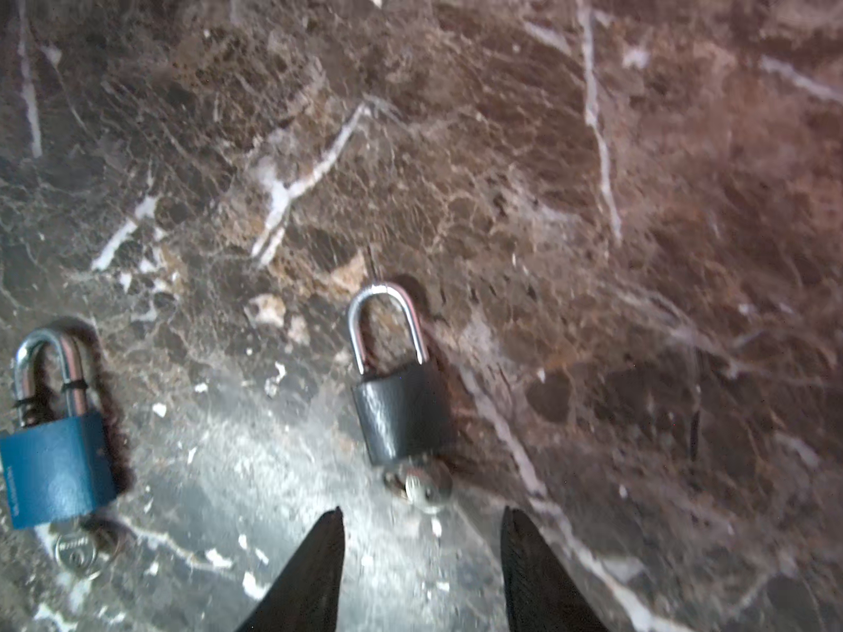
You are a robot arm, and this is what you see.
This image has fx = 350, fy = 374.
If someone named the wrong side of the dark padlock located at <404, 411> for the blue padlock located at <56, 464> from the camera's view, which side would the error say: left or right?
right
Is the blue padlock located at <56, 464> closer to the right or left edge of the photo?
left
